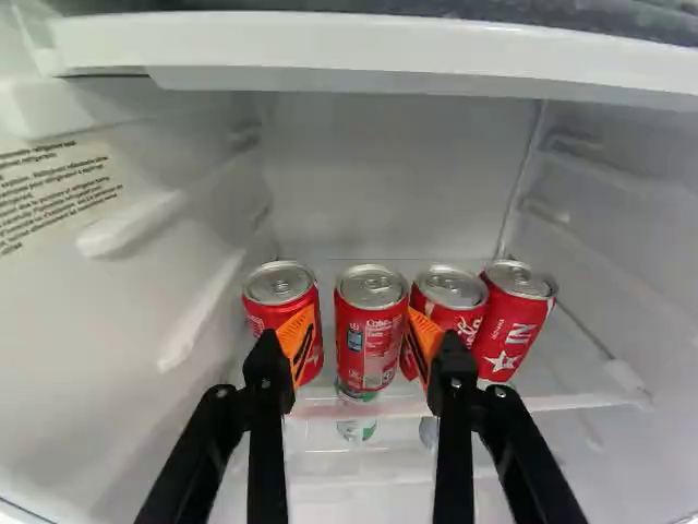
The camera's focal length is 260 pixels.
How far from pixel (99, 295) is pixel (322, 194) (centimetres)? 30.0 cm
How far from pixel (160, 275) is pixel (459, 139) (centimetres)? 36.8 cm
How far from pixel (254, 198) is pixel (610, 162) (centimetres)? 39.0 cm
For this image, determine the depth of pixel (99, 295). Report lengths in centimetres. 12.0 cm
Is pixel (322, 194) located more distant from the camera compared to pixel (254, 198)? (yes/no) yes
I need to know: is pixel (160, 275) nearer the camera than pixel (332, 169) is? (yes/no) yes
